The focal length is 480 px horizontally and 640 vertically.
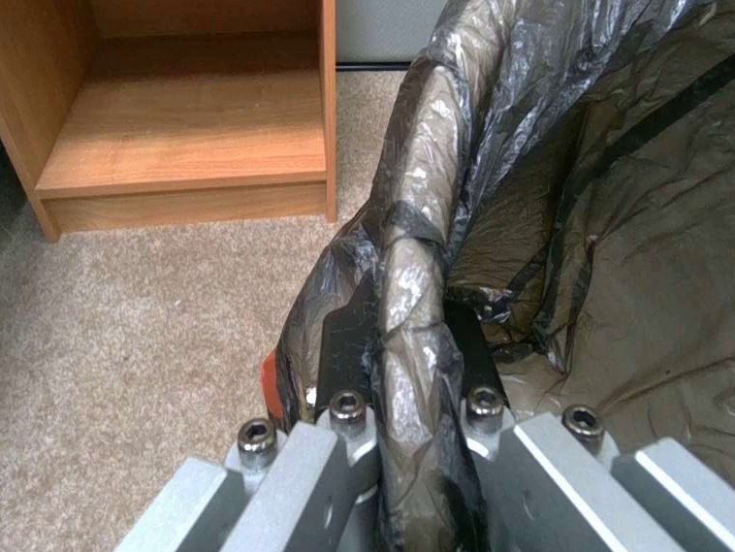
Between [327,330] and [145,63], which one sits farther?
[145,63]

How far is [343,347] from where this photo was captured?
0.399 feet

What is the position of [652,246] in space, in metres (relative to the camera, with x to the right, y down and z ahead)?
(0.131, -0.010, 0.220)

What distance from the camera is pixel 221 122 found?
616 mm

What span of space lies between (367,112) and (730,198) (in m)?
0.582

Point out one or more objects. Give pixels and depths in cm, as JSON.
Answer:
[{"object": "nightstand", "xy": [180, 99], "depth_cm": 63.9}]

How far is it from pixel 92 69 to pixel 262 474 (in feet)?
2.400

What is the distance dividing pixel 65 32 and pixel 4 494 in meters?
0.442

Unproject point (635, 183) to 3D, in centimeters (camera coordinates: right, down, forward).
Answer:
(11.9, -3.1, 21.1)

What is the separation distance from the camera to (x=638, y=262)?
0.223 metres

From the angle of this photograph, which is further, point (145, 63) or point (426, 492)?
point (145, 63)

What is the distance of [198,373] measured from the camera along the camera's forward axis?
0.491 m

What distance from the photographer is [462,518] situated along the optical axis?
98 millimetres

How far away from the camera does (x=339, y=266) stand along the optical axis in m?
0.149

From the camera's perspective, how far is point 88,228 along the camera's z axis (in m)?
0.583

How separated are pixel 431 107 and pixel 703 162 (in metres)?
0.149

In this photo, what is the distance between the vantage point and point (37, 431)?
0.450 metres

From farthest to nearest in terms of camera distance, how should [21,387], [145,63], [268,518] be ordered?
[145,63] → [21,387] → [268,518]
